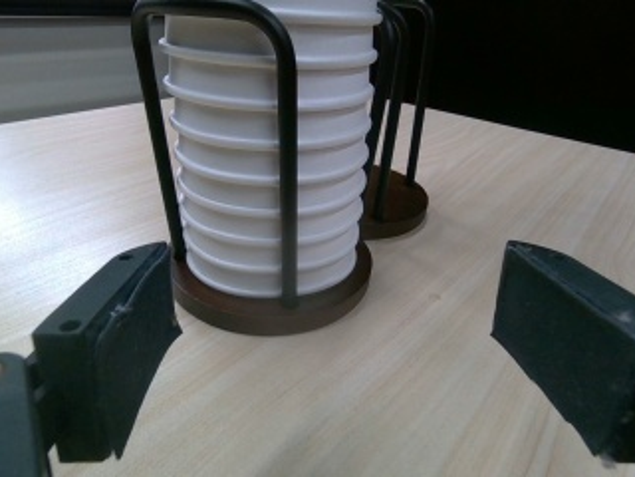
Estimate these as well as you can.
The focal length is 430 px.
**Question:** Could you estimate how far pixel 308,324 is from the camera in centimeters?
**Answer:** Approx. 19.1 centimetres

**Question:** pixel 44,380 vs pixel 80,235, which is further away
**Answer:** Pixel 80,235

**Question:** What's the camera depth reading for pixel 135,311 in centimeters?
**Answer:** Approx. 7.8 centimetres

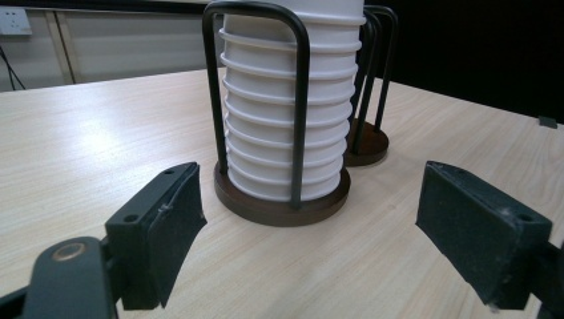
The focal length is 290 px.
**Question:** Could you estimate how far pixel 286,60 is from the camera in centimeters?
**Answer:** Approx. 14.9 centimetres

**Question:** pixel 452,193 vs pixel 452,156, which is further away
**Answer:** Pixel 452,156

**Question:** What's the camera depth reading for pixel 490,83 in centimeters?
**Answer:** Approx. 56.7 centimetres

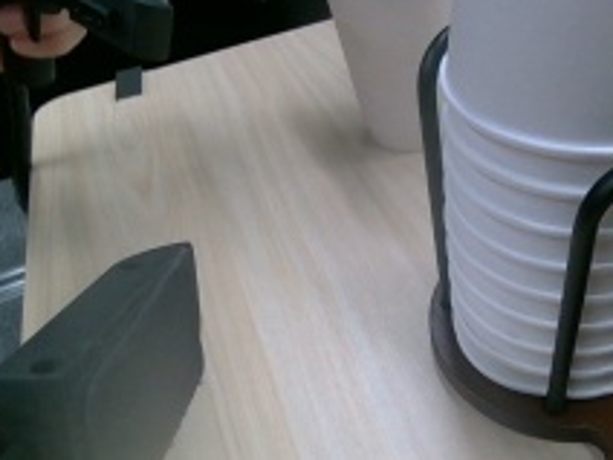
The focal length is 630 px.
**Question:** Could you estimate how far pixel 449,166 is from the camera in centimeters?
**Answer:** Approx. 20.2 centimetres

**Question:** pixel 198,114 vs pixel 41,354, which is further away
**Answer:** Pixel 198,114

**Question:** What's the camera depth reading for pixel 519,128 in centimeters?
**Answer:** Approx. 16.2 centimetres

